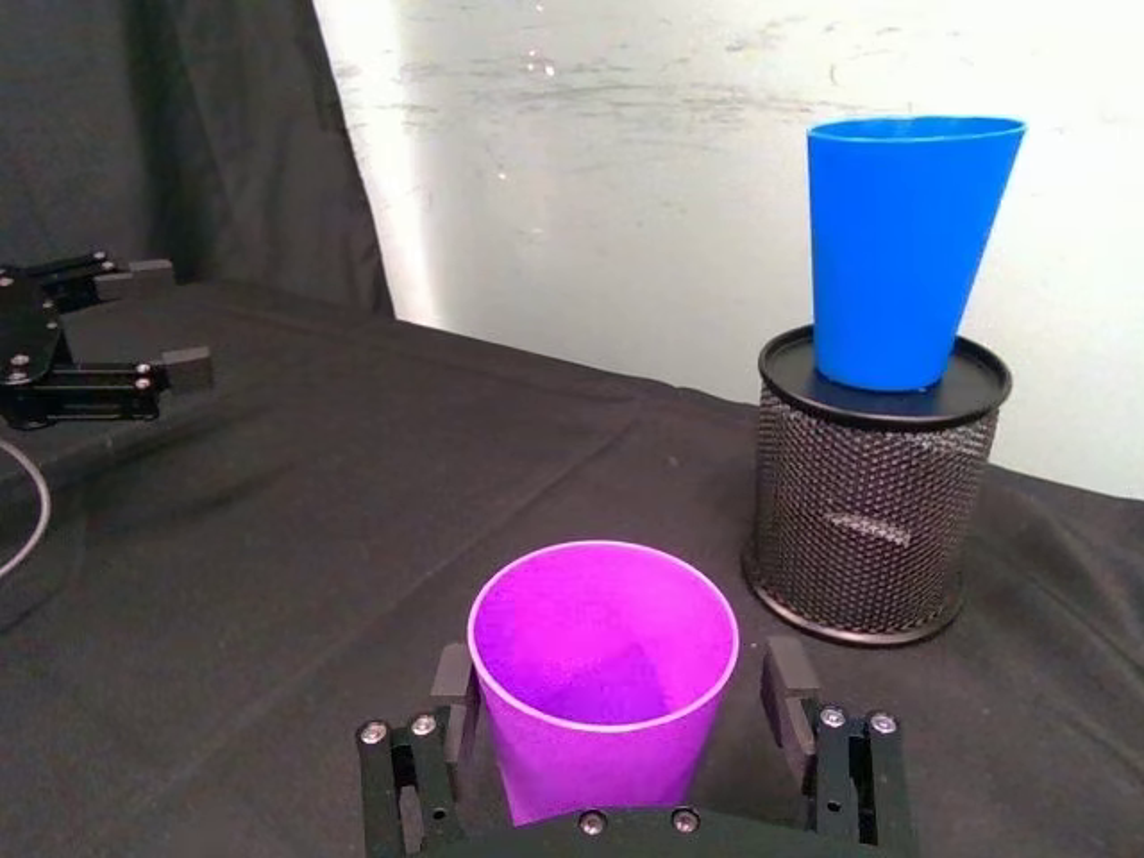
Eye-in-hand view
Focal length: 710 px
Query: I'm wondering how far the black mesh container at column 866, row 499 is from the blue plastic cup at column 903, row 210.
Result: I'd say 4 inches.
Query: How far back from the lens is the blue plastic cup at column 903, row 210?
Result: Estimated at 8 inches.
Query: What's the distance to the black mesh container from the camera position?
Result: About 9 inches.
